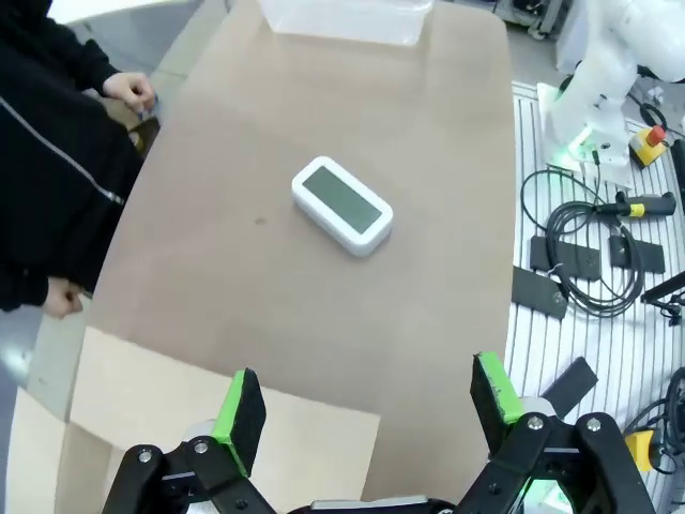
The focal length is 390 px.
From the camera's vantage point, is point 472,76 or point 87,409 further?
point 472,76

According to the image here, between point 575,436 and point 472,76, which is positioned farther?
point 472,76

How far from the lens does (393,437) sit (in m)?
0.435

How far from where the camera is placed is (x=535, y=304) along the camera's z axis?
60.9 cm

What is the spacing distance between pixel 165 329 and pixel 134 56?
2.101m

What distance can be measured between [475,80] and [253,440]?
674 millimetres

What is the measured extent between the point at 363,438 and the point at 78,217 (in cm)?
55.5

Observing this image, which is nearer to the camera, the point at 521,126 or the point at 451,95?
the point at 451,95

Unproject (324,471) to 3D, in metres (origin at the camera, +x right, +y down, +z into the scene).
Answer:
(-0.015, 0.199, 0.328)

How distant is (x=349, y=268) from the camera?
509 mm

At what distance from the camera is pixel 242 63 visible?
0.649 metres

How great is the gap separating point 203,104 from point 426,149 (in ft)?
1.291

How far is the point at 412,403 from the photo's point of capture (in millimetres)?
448

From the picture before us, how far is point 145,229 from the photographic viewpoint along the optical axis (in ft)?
1.790

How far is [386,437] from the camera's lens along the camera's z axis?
43.6 centimetres

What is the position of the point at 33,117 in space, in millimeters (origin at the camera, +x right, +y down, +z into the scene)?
(-453, -212, 412)

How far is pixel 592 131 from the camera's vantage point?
2.051 feet
